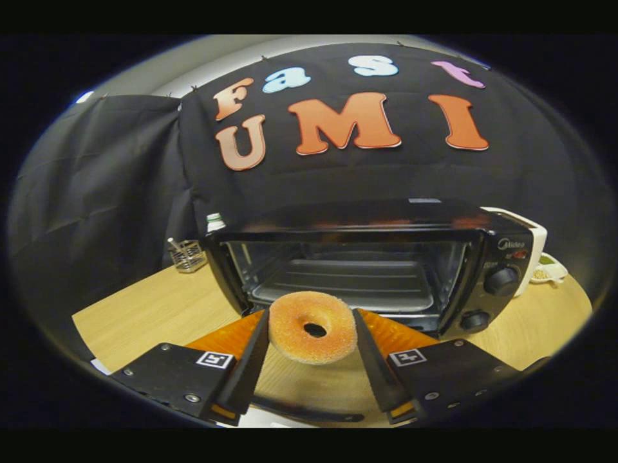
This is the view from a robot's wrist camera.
- straight-line distance the point at [302, 265] to the toaster oven located at [371, 267]: 0.112 meters.
- the point at [224, 310] ↔ the light wooden table located at [165, 308] distance: 0.164 meters.
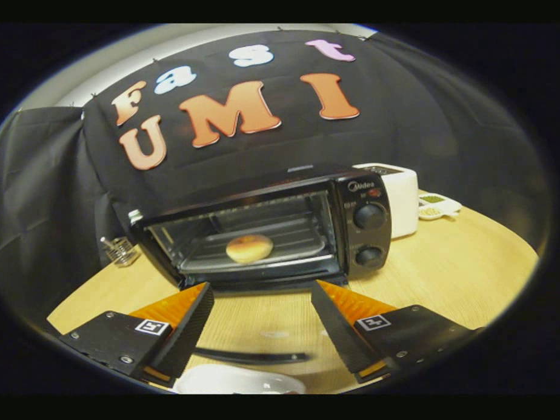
- straight-line distance the point at [325, 116] to the point at [246, 139]: 0.329 meters.
- the point at [369, 277] ↔ the white appliance located at [400, 200] distance: 0.160 meters.
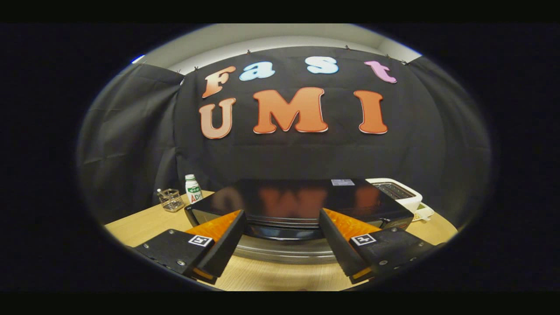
- straight-line distance the small bottle located at [192, 189] to the white appliance located at [400, 192]: 0.654 meters.
- the point at [372, 218] ↔ the point at [215, 94] distance: 1.005 meters.
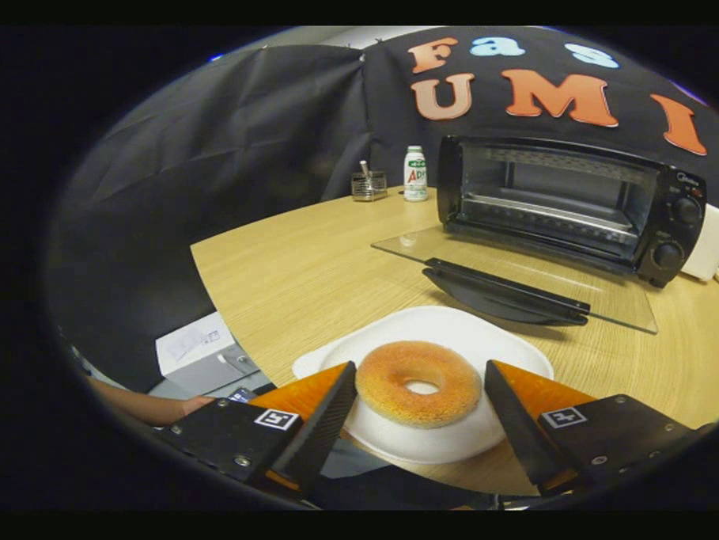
- straight-line distance the small white bottle located at [415, 173] to the black toaster oven located at [570, 205]: 0.396 meters.
- the point at [264, 348] ↔ the white plate located at [455, 332] distance: 0.158 meters.
